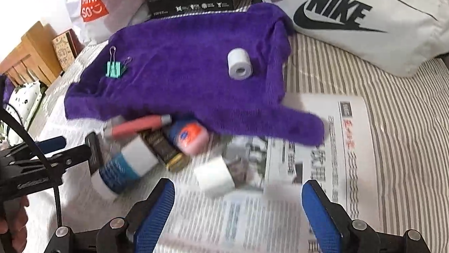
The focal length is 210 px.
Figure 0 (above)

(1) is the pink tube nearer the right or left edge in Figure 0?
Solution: Left
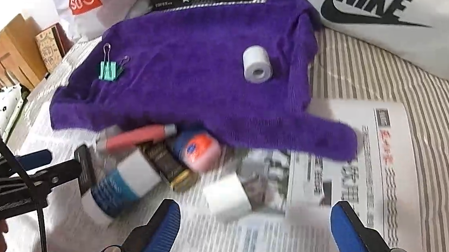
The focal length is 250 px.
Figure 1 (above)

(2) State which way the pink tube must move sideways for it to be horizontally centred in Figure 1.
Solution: Right
